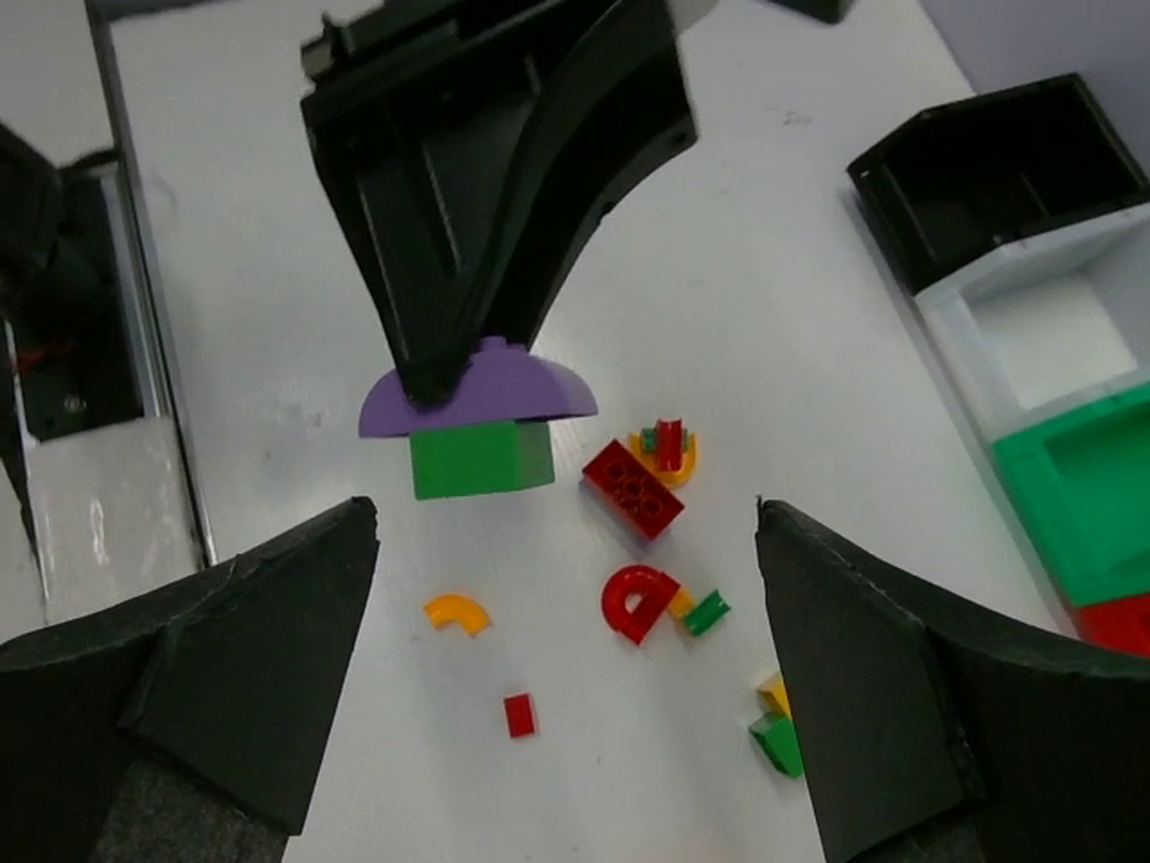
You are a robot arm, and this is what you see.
<question>If the photo were read like a map with north at the top, which of the purple dome at (475, 392) or the orange curve at (459, 615) would be further south?</question>
<answer>The orange curve</answer>
<question>Slicing the image top to bottom at a point between the orange curve at (459, 615) and the red brick at (633, 489), would the orange curve at (459, 615) be in the right or left half?</question>
<answer>Left</answer>
<question>Ranked by vertical place in the image, with rank 1 nearest the top edge, which of the purple dome at (475, 392) or the red arch at (633, 601) has the higher-numbered rank?</question>
<answer>The red arch</answer>
